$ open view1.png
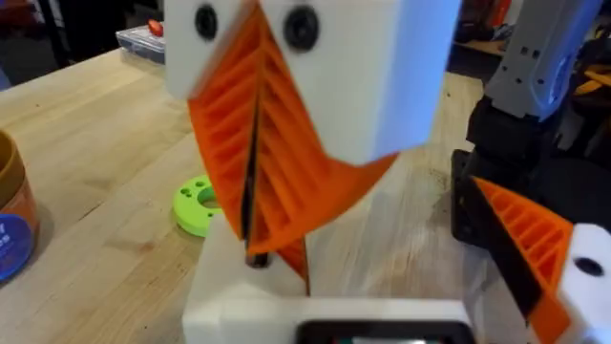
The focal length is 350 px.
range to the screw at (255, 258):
13.8 cm
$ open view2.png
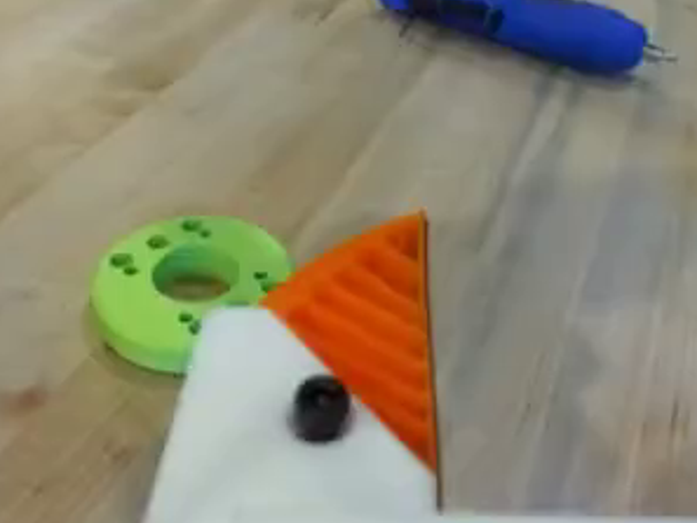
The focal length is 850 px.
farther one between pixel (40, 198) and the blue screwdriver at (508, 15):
the blue screwdriver at (508, 15)
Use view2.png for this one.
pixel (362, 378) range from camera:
14.0 cm
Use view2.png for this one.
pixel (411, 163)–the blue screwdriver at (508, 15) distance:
16.8 cm
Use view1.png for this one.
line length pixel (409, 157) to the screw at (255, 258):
43.8 cm
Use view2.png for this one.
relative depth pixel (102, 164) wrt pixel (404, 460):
35.7 cm
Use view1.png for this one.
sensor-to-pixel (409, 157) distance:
53.2 cm
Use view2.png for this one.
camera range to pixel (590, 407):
36.8 cm
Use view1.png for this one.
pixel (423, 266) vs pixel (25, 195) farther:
pixel (423, 266)
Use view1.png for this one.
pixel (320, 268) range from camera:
34.9 cm
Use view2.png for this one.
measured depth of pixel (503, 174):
49.7 cm
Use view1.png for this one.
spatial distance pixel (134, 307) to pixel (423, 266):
28.0 cm
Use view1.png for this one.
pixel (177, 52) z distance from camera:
14.0 cm
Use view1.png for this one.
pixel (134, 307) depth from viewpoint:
29.5 cm
